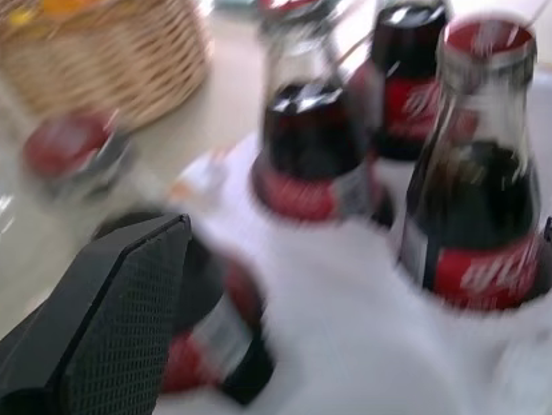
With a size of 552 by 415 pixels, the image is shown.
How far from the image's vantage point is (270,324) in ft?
0.677

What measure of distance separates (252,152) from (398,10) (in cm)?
9.7

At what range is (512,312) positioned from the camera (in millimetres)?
184

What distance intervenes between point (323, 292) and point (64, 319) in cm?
15.0

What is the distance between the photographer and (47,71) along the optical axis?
0.403 meters

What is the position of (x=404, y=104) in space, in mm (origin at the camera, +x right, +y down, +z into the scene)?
(63, -50, 252)

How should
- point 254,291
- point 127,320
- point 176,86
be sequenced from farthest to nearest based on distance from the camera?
point 176,86 > point 254,291 > point 127,320

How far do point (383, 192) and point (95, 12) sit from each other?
0.263 meters

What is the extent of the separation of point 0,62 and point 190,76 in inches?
5.69

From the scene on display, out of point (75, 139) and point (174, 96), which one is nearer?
point (75, 139)

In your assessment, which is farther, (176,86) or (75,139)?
(176,86)

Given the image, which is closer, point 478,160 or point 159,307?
point 159,307

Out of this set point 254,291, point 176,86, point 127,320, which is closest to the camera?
point 127,320

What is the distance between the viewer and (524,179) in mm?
168

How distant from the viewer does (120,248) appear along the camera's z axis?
80 mm

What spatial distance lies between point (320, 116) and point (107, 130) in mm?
80

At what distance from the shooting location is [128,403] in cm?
7.4

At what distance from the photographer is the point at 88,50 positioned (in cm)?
40.0

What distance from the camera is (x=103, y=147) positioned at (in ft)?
0.530

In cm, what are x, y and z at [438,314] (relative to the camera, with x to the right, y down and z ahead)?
(6.0, 3.9, 19.0)

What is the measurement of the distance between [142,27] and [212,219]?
0.770ft

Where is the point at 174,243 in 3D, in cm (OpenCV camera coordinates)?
(-1.8, 0.6, 9.6)

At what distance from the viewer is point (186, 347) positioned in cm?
18.5
